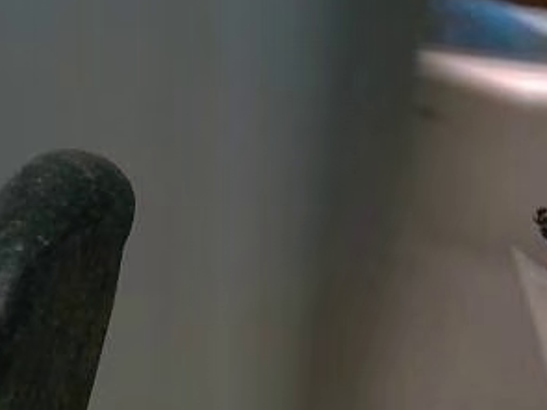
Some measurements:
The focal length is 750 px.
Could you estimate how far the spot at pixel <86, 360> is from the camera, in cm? Around 8.6 cm.
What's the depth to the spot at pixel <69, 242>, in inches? 3.0 in.
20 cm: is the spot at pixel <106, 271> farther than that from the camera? No
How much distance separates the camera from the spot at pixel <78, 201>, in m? Approximately 0.081 m.
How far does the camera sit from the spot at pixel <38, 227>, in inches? 3.0 in or so.
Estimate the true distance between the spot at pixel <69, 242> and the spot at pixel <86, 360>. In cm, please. About 1.6 cm.
